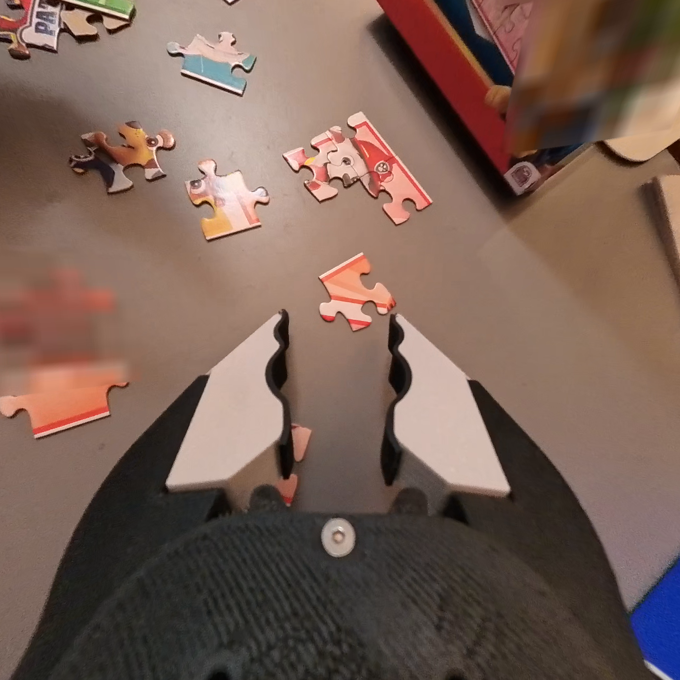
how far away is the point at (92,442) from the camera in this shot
The camera is 0.14 m from the point at (92,442).
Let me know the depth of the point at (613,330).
0.20 m from the camera.
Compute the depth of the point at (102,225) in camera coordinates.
0.16 m from the camera.
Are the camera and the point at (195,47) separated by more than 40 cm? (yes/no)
no
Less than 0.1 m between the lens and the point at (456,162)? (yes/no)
no
